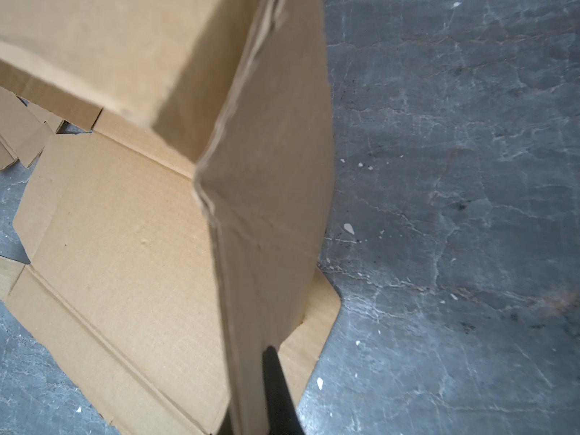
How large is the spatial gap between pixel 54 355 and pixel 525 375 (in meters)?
0.383

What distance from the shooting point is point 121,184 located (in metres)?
0.235

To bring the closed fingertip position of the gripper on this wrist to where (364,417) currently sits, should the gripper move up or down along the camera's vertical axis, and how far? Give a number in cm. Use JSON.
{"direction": "down", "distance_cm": 7.3}

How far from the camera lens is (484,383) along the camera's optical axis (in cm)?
16.0

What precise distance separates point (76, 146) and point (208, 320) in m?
0.248

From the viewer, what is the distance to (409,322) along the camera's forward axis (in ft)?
0.563

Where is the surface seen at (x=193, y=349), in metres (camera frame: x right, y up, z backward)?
(-0.081, -0.103, -0.195)

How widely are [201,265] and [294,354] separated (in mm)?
100

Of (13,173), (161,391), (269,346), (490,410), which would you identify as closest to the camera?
(269,346)

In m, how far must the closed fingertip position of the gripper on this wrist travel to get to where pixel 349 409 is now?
0.116

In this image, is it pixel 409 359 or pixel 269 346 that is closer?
pixel 269 346

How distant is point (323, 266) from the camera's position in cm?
18.7

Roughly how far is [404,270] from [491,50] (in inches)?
6.19

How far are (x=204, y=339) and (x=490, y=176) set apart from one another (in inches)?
9.23

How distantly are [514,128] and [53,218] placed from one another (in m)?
0.427

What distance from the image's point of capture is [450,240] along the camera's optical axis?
0.175 metres

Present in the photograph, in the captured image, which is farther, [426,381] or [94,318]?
[94,318]

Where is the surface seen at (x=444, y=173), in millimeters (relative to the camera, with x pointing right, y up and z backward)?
(105, 28, -182)

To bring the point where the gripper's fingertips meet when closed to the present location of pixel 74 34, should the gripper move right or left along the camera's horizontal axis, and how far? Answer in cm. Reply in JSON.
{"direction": "left", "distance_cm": 2.9}

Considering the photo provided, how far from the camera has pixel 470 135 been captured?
183mm

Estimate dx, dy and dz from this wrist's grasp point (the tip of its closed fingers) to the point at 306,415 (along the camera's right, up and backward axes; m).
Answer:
(0.023, -0.080, -0.080)

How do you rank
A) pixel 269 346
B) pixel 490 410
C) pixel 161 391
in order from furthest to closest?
1. pixel 161 391
2. pixel 490 410
3. pixel 269 346

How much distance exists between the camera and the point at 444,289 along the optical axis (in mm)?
171

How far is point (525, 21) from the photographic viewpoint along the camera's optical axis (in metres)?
0.188

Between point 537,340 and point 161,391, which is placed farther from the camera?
point 161,391

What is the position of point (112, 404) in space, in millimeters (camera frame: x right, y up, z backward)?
(-160, -157, -201)

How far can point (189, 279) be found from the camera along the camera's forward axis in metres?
0.205
